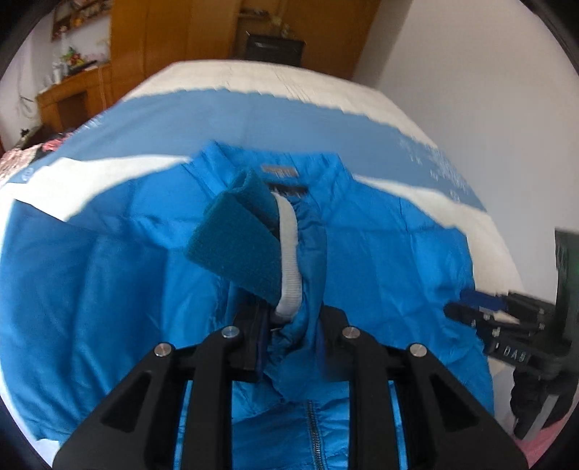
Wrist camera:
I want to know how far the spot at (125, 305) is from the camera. 12.1 centimeters.
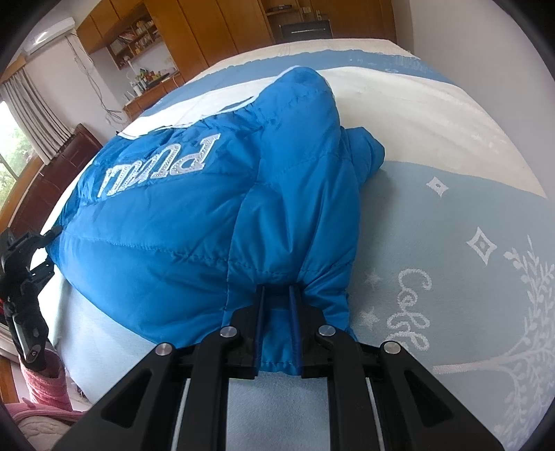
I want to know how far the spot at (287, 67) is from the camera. 42.9 centimeters.
